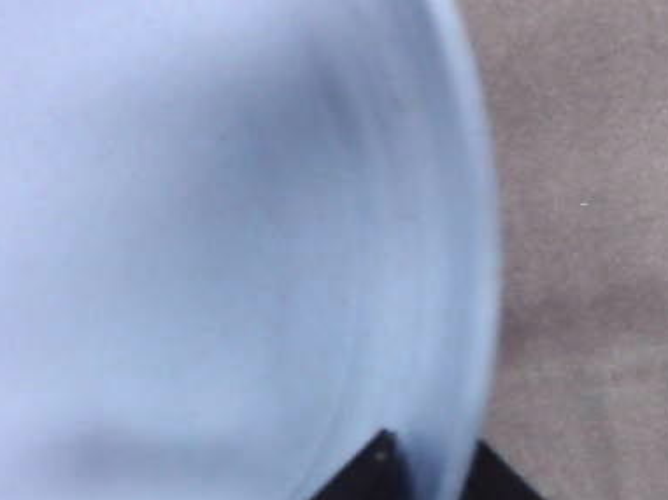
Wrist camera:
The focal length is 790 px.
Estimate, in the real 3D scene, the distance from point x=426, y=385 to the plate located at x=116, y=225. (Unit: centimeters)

~7 centimetres

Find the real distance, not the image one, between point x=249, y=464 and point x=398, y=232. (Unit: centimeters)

~6 centimetres

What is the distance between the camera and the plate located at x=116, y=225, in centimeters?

~17 centimetres

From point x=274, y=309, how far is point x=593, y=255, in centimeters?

~18 centimetres

